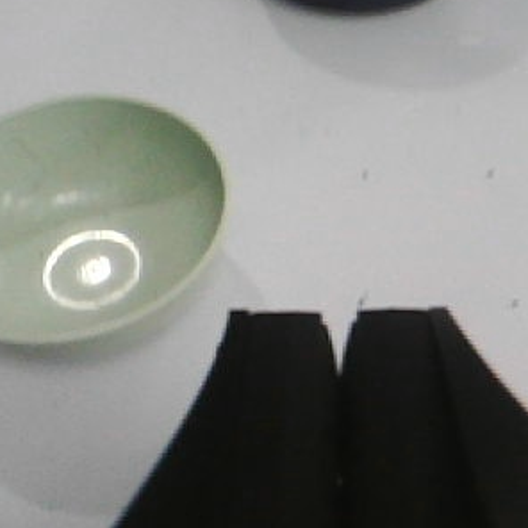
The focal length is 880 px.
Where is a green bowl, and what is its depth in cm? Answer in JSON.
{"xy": [68, 220], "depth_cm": 45.0}
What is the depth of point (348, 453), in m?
0.092
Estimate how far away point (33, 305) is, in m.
0.415
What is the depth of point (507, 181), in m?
0.472
